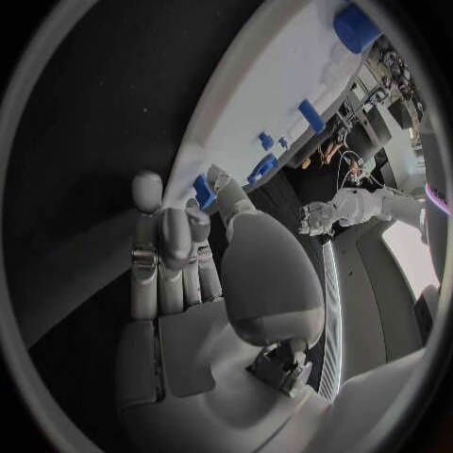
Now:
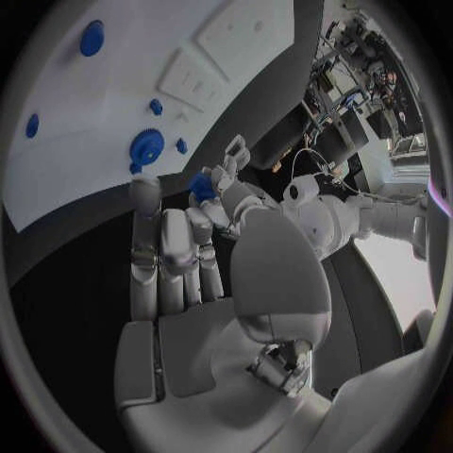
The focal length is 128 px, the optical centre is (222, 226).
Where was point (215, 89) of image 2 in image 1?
[303, 128]
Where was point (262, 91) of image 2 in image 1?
hidden
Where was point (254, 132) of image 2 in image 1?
[302, 143]
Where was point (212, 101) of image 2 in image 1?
[298, 134]
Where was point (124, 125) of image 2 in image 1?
[265, 151]
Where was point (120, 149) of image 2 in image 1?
[254, 165]
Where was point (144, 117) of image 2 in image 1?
[273, 147]
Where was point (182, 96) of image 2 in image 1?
[292, 136]
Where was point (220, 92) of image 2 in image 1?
[303, 129]
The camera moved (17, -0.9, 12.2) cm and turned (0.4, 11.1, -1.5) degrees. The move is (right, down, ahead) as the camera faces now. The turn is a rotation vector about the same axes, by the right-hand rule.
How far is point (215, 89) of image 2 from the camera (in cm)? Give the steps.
Same point in image 1: (303, 128)
Lens distortion: too large to triangulate
Depth by eye ≈ 16.7 cm
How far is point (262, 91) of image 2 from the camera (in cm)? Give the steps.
Same point in image 1: hidden, so can't triangulate
Depth by eye ≈ 24.8 cm
